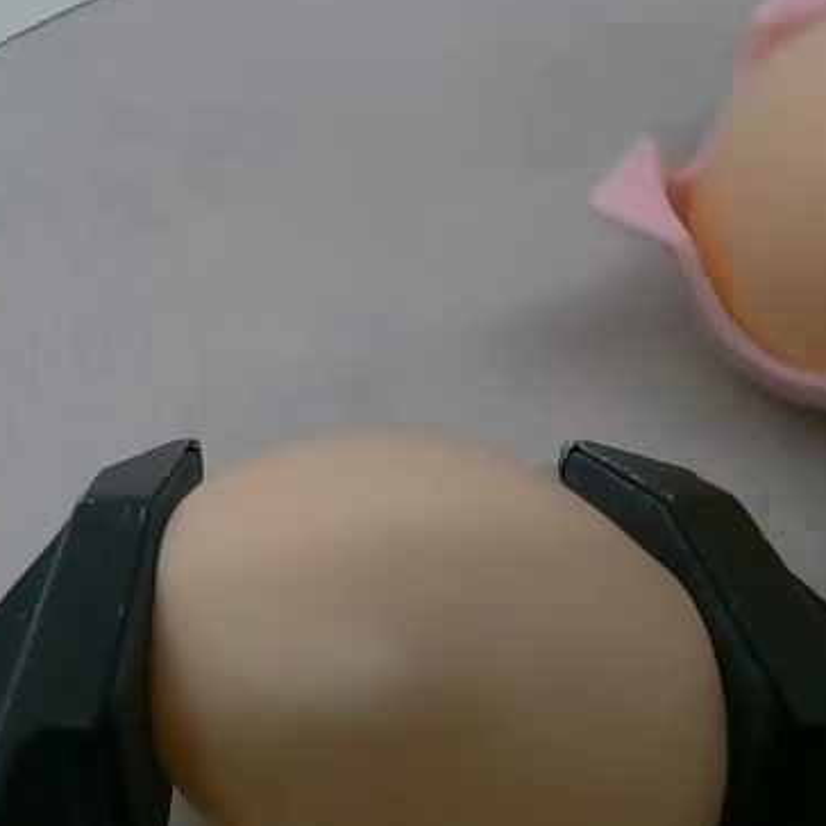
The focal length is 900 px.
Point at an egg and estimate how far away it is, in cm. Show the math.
Location: (436, 693)
Edges: (153, 689), (718, 681)
Apparent size = √((718 - 153)² + (689 - 681)²) = 565 px
Real size ≈ 4.2 cm
Distance from the camera = focal length × real size / apparent size = 900 × 4.2 / 565 = 6.7 cm
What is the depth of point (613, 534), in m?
0.074
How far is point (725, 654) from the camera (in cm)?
6.7
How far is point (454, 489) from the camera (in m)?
0.073
